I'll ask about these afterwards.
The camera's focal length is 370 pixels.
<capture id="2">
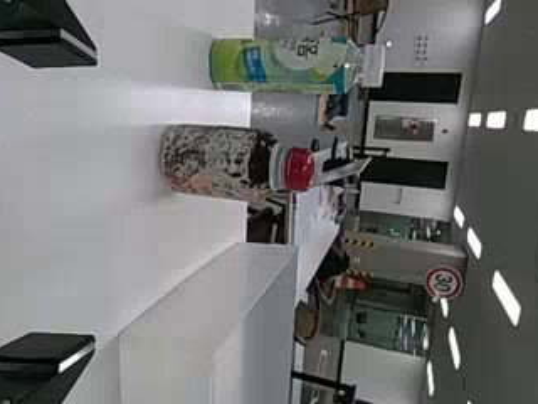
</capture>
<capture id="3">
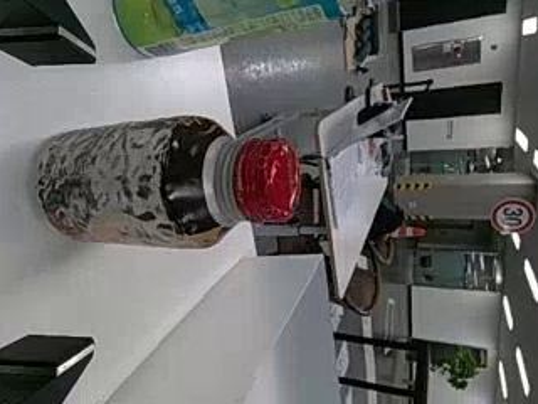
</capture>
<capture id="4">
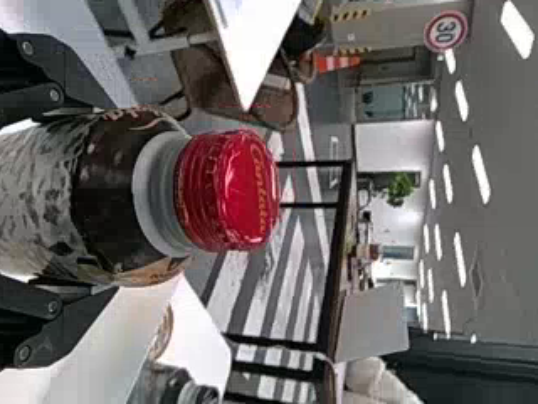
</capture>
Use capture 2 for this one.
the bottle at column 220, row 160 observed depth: 0.299m
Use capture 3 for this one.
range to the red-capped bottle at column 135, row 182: 0.154m
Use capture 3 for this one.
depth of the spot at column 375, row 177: 1.845m
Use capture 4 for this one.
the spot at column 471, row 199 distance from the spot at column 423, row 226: 3.245m
